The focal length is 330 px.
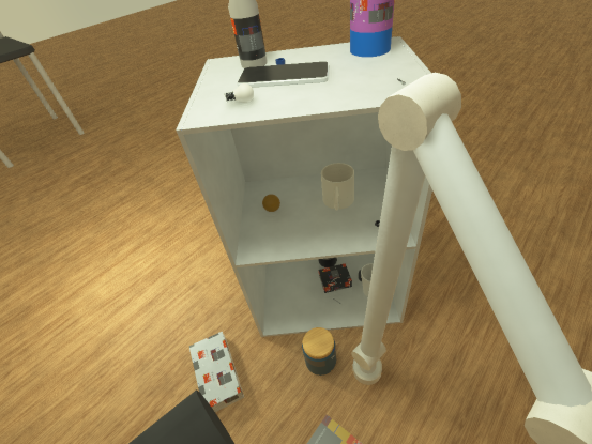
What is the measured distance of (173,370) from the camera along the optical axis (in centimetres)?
88.3

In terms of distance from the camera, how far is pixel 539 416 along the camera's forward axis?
0.256m

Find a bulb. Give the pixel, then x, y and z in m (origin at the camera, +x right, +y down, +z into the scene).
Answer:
(241,93), at (-0.081, -0.193, 0.505)

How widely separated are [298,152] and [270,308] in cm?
45.8

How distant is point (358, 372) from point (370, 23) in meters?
0.736

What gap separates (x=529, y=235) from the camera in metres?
1.059

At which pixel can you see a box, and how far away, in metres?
(215,371), 0.827 metres

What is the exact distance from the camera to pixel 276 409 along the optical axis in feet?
2.566

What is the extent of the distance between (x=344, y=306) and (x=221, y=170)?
0.530 metres

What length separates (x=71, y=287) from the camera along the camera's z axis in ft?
3.733

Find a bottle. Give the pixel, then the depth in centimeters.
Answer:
(246, 23), 57.6 centimeters

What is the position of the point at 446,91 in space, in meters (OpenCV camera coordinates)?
(0.138, -0.119, 0.301)

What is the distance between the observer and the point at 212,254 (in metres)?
1.170

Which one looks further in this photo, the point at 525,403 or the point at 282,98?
the point at 525,403

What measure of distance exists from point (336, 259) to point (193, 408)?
2.414 ft

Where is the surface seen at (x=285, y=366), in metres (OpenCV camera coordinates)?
(-0.027, 0.375, 0.853)

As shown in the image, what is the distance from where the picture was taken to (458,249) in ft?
3.457

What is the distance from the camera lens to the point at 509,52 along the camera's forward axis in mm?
2146

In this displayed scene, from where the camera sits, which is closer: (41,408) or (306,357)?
(306,357)
